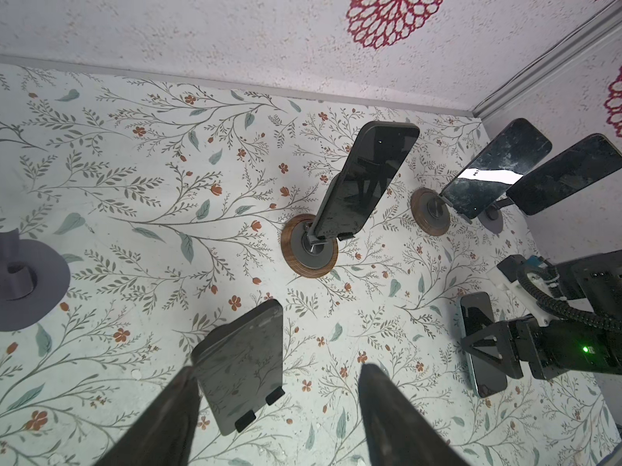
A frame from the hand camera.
To reach the horizontal middle of the picture, the phone stand at 7,285 must slide right.
The vertical direction in the picture that takes the phone stand at 7,285 to the dark phone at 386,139 is up.
Moving the phone stand at 7,285 over to the dark phone requires a horizontal shift in the frame to the right.
